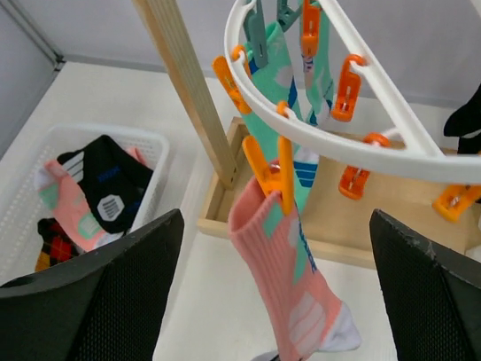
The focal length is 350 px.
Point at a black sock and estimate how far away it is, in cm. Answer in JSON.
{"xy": [112, 181], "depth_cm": 65.3}
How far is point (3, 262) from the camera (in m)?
0.591
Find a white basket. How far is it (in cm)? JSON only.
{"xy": [22, 207], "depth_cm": 62.0}
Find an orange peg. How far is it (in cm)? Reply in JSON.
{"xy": [351, 82], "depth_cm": 22.7}
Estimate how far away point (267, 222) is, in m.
0.226
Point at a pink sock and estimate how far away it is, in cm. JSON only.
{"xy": [310, 318], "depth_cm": 30.2}
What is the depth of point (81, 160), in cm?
64.3
